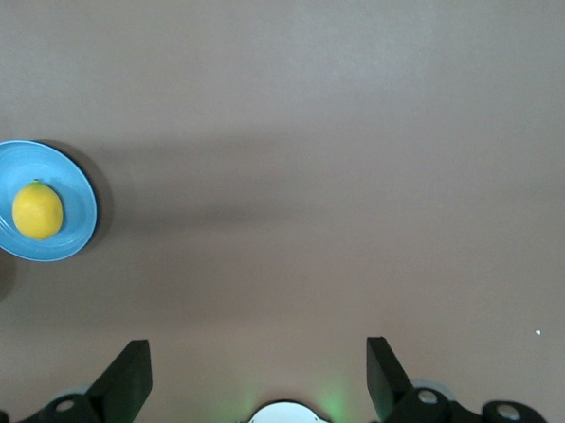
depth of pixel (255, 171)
Around 57.7 cm.
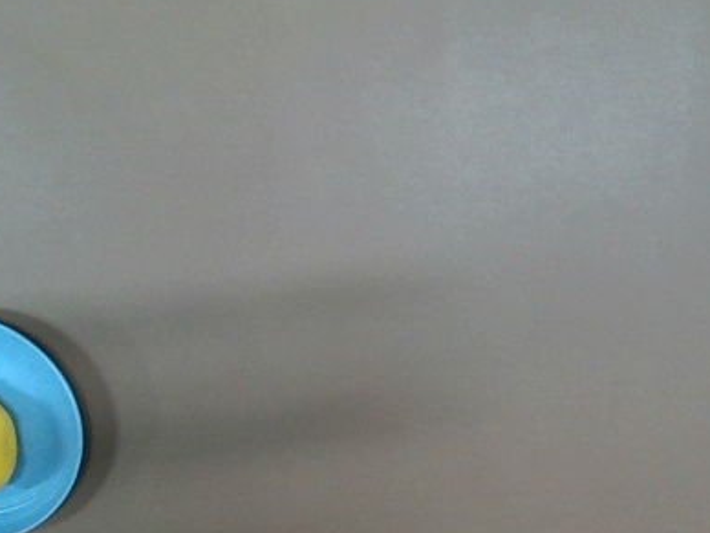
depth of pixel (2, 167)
Around 61.1 cm.
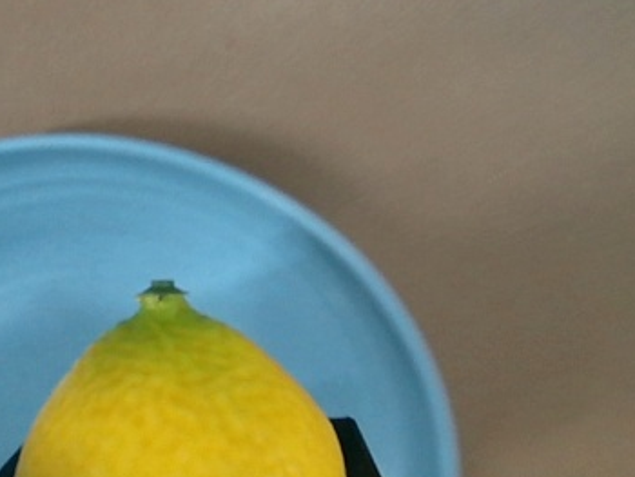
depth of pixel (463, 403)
Around 21.9 cm.
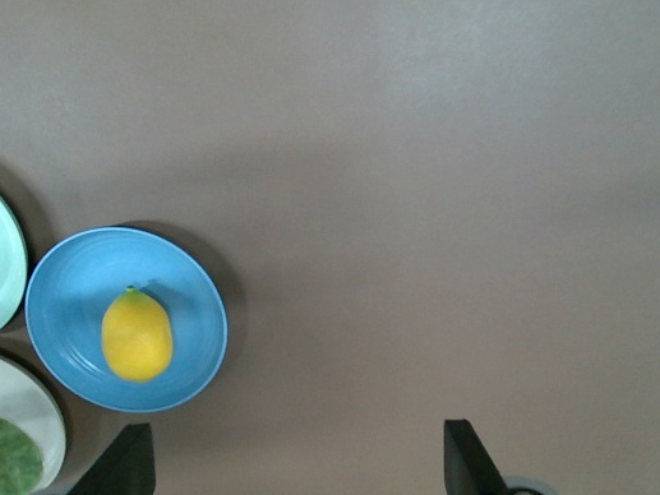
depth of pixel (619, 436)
Around 53.3 cm.
